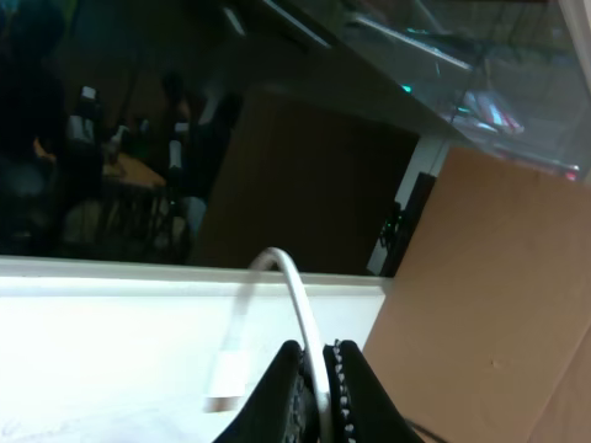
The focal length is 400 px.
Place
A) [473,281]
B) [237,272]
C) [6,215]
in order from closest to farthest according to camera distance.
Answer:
[6,215]
[237,272]
[473,281]

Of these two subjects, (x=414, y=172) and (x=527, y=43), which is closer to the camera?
(x=414, y=172)

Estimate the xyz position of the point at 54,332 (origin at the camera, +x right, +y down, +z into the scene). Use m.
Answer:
(-0.293, 0.136, 0.502)

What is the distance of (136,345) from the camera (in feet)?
1.920

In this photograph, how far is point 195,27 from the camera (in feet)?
1.713

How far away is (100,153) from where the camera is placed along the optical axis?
507 mm

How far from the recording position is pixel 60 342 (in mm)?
512

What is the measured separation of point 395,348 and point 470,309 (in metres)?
0.222

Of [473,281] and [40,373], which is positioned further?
[473,281]

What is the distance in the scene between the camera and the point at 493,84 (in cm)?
108.6

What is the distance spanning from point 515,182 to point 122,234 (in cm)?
75.6

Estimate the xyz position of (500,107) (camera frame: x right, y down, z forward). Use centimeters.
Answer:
(62.1, -34.5, 117.0)

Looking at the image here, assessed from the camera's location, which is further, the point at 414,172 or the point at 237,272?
the point at 414,172

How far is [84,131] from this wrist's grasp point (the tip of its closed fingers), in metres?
0.486

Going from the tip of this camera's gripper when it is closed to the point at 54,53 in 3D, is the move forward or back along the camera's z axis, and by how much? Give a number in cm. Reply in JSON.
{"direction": "forward", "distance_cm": 34.5}

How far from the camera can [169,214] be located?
600mm

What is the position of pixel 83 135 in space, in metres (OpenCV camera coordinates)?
(-0.251, -0.102, 0.488)

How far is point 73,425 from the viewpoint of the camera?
0.573 m

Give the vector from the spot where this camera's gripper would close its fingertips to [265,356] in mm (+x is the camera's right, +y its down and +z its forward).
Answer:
(-63, 231, 694)

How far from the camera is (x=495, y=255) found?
0.837 m

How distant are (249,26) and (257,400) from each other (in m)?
0.590

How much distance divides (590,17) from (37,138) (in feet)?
4.847

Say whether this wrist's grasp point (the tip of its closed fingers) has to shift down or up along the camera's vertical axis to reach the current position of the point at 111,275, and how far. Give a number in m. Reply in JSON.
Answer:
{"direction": "down", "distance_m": 0.036}

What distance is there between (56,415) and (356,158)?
2.149ft

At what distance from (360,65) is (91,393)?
68.5cm

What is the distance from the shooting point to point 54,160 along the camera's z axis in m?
0.477

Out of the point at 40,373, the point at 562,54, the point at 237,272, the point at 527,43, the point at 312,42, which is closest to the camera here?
the point at 40,373
